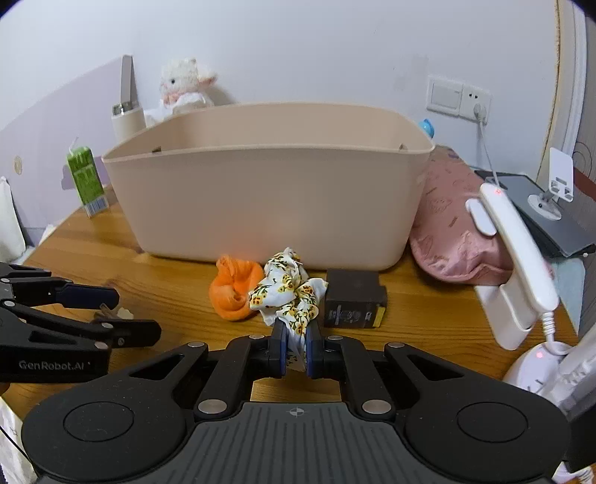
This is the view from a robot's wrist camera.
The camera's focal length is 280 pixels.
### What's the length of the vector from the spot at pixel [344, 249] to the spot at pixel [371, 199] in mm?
51 mm

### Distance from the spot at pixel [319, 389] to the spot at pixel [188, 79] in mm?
647 mm

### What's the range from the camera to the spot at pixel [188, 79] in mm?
494 mm

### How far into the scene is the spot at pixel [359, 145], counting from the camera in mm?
341 mm

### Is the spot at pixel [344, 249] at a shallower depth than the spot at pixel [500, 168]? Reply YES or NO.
YES

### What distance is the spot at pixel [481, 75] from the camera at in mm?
451 mm

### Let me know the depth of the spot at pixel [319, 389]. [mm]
169 mm

